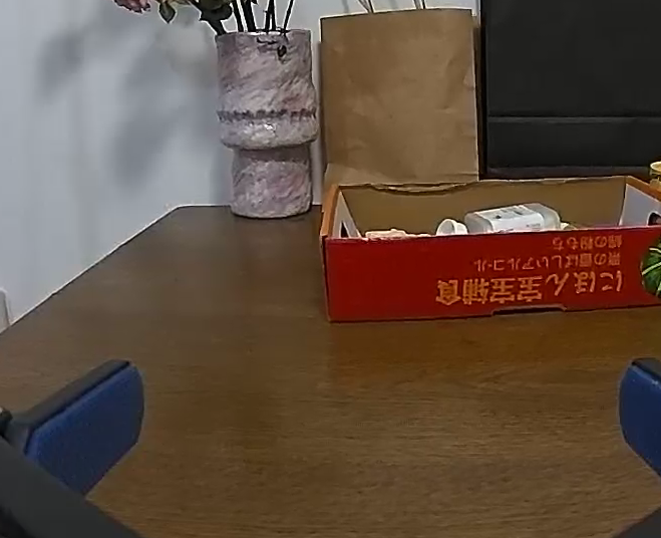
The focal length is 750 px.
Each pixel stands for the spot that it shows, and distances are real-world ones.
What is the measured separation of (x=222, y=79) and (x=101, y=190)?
306 mm

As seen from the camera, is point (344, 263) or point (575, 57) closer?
point (344, 263)

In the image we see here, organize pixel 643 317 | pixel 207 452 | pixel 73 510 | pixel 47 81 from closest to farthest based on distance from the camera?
pixel 73 510 → pixel 207 452 → pixel 643 317 → pixel 47 81

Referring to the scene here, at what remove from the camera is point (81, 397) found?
12.1 cm

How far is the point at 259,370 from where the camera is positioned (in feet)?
1.700

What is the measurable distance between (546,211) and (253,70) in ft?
1.308

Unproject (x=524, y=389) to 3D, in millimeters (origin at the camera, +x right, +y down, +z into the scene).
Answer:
(123, 79, 468)

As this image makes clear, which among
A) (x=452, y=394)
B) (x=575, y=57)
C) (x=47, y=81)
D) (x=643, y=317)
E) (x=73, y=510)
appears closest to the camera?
(x=73, y=510)

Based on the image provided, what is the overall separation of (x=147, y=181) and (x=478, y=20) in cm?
53.4

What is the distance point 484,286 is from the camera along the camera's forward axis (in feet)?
1.906

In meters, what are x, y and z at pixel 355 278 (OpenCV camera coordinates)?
(0.019, 0.007, 0.583)

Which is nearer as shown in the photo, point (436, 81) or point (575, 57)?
point (575, 57)

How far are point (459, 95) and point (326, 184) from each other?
21.0 centimetres

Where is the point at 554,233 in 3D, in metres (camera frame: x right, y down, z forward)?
(0.174, -0.026, 0.565)

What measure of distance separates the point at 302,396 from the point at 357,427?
0.054 metres

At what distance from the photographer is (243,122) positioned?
3.014 feet

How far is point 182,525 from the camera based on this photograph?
0.349 metres

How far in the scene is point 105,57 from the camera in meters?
1.049

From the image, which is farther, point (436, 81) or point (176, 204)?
point (176, 204)

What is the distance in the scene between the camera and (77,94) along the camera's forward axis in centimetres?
107.3

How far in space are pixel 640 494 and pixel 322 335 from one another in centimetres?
28.8

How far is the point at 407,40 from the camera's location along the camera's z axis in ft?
3.038

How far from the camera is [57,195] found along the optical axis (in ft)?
3.689
